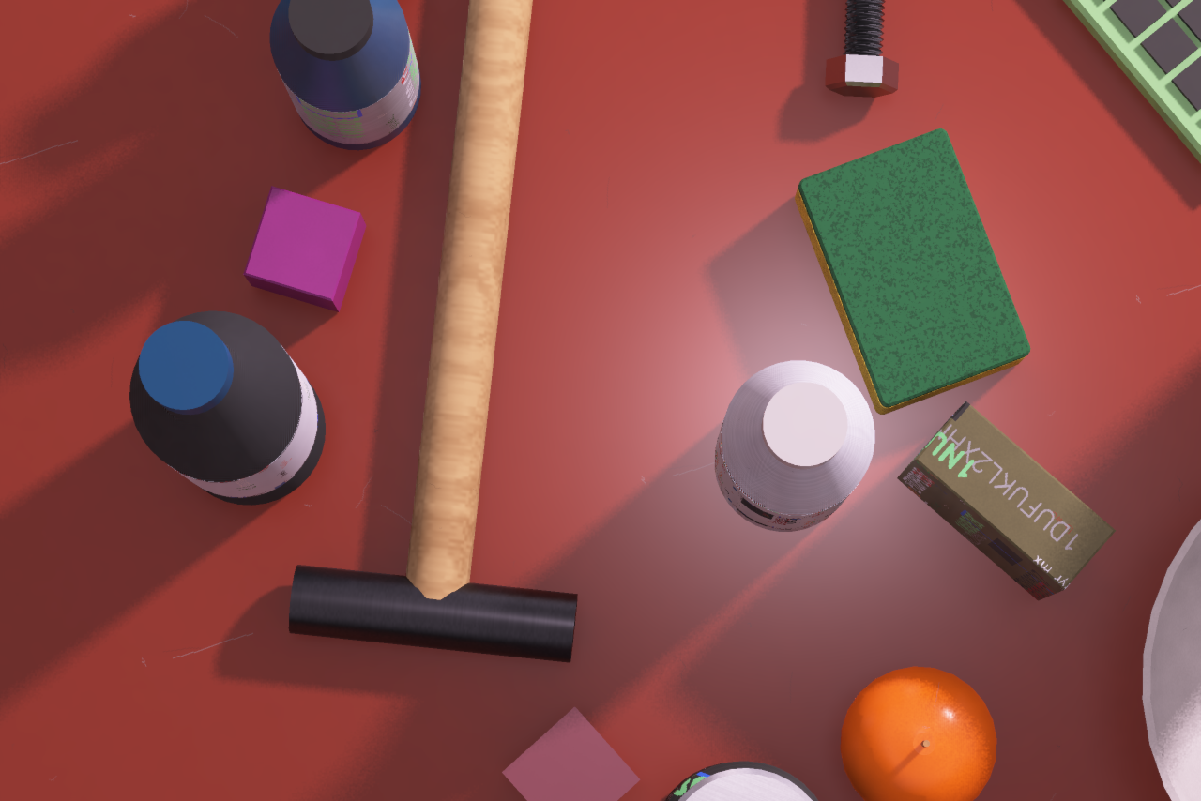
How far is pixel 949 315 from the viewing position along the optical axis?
144.5 cm

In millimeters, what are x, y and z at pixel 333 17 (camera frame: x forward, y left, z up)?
(1347, 96, 138)

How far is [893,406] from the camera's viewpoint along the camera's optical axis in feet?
4.76

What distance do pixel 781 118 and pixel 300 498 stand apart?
0.24 meters

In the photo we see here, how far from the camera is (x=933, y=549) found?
1.47 m

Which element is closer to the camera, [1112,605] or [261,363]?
[261,363]

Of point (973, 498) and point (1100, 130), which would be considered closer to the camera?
point (973, 498)

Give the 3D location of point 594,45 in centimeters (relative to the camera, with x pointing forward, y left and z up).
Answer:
(149.2, 0.2, 14.2)

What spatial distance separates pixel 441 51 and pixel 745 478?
24.3 cm

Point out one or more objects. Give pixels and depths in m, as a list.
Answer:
- sponge (911, 271): 1.447 m
- box (1006, 504): 1.385 m

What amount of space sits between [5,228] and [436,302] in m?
0.18

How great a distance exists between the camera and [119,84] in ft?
4.89

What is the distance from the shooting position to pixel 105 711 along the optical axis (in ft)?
4.81

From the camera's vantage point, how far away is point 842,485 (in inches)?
53.46

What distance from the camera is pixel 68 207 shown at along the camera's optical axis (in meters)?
1.49

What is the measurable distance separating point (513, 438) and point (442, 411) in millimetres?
38

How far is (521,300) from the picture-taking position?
1.48 meters
